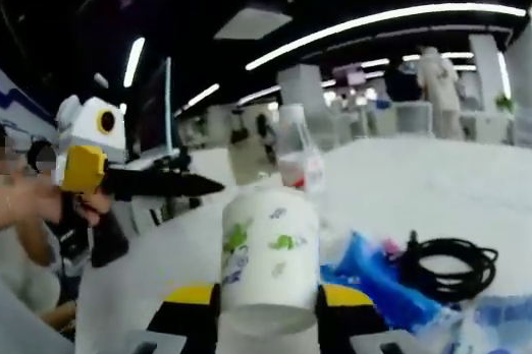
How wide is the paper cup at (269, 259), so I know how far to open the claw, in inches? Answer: ~2.0 in
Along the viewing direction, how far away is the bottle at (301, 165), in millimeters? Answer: ~260 mm
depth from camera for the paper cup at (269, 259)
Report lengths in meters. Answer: ~0.097 m
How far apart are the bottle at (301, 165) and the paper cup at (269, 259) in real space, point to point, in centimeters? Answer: ~18.0 cm
